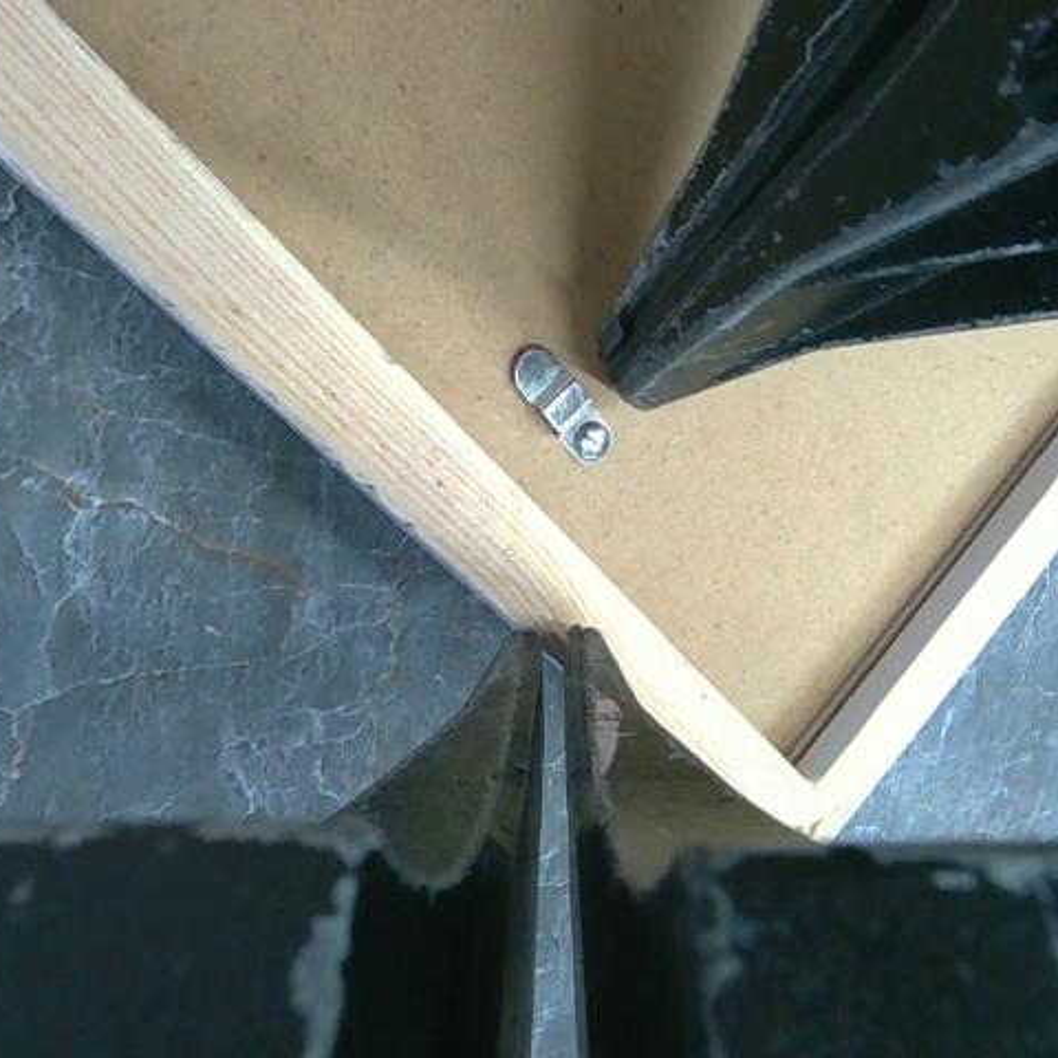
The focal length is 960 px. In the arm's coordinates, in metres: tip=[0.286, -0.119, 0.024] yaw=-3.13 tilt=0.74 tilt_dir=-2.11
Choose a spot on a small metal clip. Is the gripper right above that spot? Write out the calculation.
Small metal clip: pixel (552, 391)
Going straight down, the gripper lands at: (504, 611)
Error right in the image: about 0.003 m
Error up in the image: about 0.040 m
Image right, in the arm's axes = (cos(yaw), sin(yaw)) = (cos(-3.13), sin(-3.13)) = (-1.000, -0.012)
Image up, in the arm's axes = (-sin(yaw), cos(yaw)) = (0.012, -1.000)
Move = error right * image right + error up * image up = 0.003 * (-1.000, -0.012) + 0.040 * (0.012, -1.000) = (-0.003, -0.040) m
Goal = tip + move = (0.286, -0.119) + (-0.003, -0.040) = (0.283, -0.159) m
Distance to move = sqrt((-0.003)^2 + (-0.040)^2) = 0.040 m
Lined up (within 0.02 m)? 0.040 >= 0.02, so no
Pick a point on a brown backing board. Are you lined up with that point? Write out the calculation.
Brown backing board: pixel (448, 137)
Going straight down, the gripper lands at: (504, 611)
Error right in the image: about -0.012 m
Error up in the image: about 0.075 m
Image right, in the arm's axes = (cos(yaw), sin(yaw)) = (cos(-3.13), sin(-3.13)) = (-1.000, -0.012)
Image up, in the arm's axes = (-sin(yaw), cos(yaw)) = (0.012, -1.000)
Move = error right * image right + error up * image up = -0.012 * (-1.000, -0.012) + 0.075 * (0.012, -1.000) = (0.013, -0.075) m
Goal = tip + move = (0.286, -0.119) + (0.013, -0.075) = (0.299, -0.194) m
Distance to move = sqrt(0.013^2 + (-0.075)^2) = 0.076 m
Lined up (within 0.02 m)? 0.076 >= 0.02, so no
